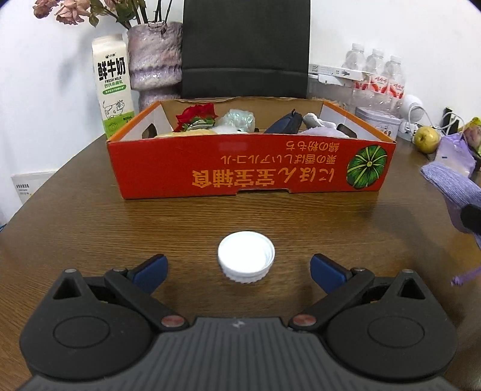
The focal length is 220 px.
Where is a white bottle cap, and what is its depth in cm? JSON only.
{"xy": [246, 261], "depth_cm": 15.0}
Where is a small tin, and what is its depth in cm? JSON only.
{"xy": [379, 120], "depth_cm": 39.8}
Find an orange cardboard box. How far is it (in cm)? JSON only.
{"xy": [210, 168], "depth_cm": 21.6}
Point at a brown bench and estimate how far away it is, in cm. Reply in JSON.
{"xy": [90, 229], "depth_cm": 19.3}
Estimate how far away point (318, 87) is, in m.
0.405
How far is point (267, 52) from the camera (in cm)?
35.9
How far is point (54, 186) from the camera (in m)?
0.262
